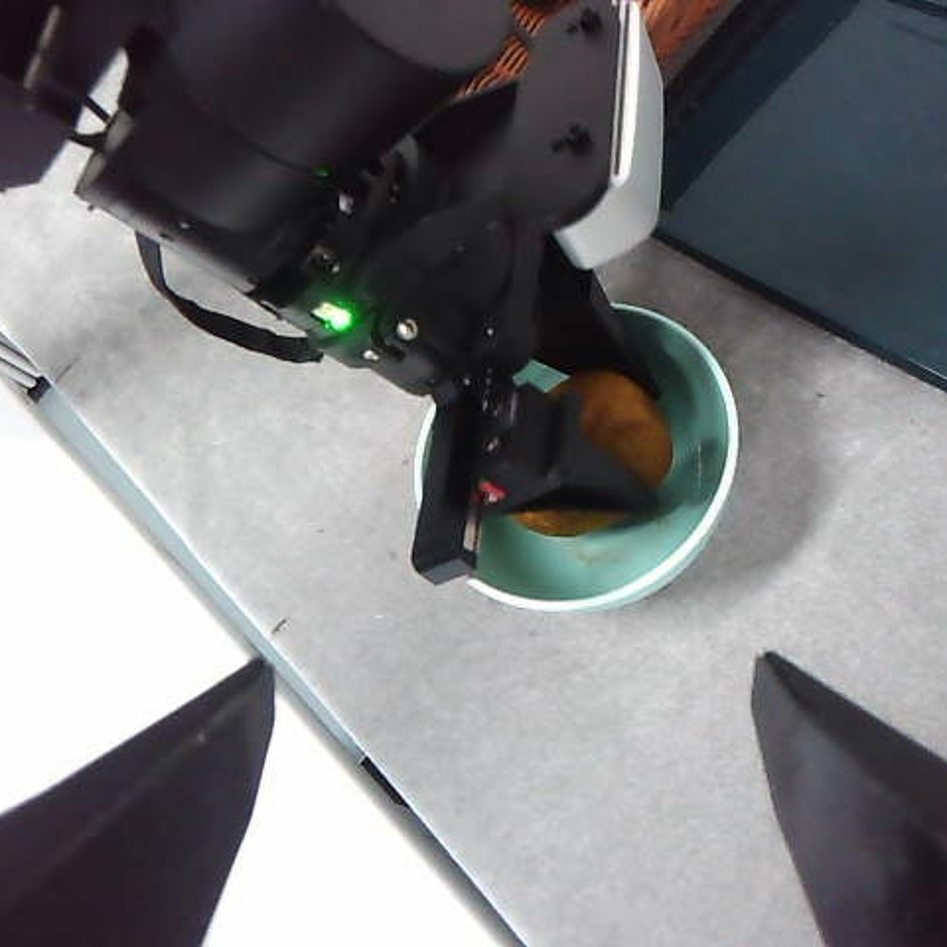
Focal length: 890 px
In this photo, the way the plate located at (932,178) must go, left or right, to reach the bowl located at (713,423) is left.
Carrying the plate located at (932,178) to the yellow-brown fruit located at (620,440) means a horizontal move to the left in the frame.
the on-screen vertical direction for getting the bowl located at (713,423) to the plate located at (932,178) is up
